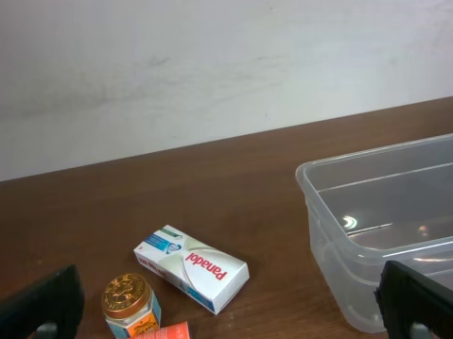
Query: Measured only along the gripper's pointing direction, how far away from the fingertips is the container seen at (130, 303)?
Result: 9.9 centimeters
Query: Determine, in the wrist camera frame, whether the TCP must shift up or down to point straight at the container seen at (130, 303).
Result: down
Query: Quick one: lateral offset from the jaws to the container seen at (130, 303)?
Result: left 8.0 centimeters
